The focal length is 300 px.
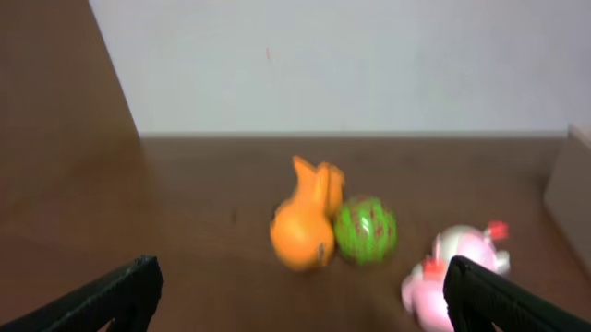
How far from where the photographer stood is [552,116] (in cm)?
53.3

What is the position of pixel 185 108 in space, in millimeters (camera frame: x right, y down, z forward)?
(-263, -135, 695)

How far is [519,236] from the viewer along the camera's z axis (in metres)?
0.342

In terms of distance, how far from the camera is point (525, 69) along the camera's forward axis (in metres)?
0.507

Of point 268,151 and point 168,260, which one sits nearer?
point 168,260

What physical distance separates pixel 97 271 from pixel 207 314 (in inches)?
6.40

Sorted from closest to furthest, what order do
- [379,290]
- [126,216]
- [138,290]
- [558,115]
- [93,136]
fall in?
[138,290], [379,290], [126,216], [558,115], [93,136]

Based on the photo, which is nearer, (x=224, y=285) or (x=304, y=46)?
(x=224, y=285)

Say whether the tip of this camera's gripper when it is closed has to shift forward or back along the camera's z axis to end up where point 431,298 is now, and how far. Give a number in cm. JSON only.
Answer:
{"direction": "forward", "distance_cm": 14.5}

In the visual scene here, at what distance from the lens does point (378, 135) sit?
62.3 centimetres

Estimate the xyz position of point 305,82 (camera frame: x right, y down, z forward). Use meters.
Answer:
(0.014, -0.169, 0.603)

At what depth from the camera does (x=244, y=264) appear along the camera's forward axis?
1.123ft

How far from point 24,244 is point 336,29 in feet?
1.923

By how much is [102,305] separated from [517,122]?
0.670m

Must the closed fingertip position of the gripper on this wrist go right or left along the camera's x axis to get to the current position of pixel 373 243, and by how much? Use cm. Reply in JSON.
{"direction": "right", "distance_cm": 7.5}

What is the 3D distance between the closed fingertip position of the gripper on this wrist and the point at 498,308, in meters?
0.054

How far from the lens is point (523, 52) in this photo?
1.625 feet

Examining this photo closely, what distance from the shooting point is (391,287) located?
298 mm

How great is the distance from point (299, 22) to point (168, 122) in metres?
0.395

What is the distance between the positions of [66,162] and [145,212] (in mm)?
259

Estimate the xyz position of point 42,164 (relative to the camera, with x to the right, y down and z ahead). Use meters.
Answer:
(-0.455, -0.003, 0.529)

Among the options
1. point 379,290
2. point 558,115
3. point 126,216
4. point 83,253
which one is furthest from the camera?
point 558,115

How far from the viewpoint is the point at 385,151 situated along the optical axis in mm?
556

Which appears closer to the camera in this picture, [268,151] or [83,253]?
[83,253]

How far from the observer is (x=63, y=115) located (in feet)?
1.859

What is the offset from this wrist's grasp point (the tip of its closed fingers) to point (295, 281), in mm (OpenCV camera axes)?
(-2, 87, 219)

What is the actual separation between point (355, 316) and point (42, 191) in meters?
0.575
